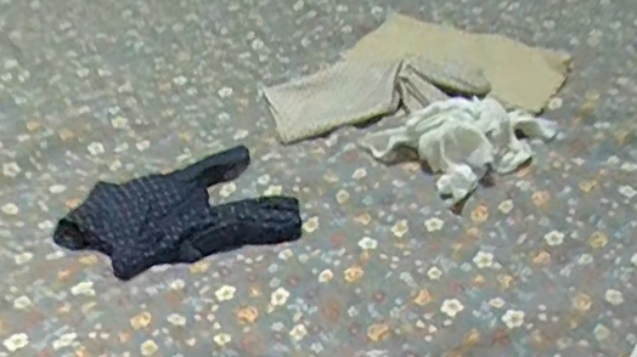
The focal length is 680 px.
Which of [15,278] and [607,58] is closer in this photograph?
[15,278]

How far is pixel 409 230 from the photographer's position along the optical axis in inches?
18.39

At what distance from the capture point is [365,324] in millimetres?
413

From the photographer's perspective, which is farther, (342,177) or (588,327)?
(342,177)

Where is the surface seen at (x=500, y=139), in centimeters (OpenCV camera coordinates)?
(13.1, -2.9, 49.4)

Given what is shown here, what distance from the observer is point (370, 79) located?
59.1 cm

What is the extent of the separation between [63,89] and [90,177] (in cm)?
13.9

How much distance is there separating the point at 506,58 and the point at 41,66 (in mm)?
445

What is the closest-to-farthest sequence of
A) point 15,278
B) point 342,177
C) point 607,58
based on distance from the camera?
point 15,278, point 342,177, point 607,58

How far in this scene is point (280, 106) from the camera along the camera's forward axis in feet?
1.935

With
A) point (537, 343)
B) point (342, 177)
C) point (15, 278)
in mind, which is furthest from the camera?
point (342, 177)

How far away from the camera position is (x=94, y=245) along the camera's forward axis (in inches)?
18.59

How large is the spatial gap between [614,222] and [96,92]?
45.8cm

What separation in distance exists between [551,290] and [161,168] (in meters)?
0.307

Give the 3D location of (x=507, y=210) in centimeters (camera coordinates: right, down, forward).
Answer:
(13.1, 2.2, 47.3)

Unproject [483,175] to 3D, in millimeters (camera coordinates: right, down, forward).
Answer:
(119, -2, 491)

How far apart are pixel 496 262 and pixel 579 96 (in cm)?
18.3

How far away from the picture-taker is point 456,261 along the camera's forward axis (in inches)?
17.49

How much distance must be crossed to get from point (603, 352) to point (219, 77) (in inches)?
16.27

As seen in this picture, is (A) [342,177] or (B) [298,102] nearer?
(A) [342,177]

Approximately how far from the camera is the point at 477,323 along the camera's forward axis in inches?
16.04

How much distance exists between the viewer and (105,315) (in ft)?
1.352

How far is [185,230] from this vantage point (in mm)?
459
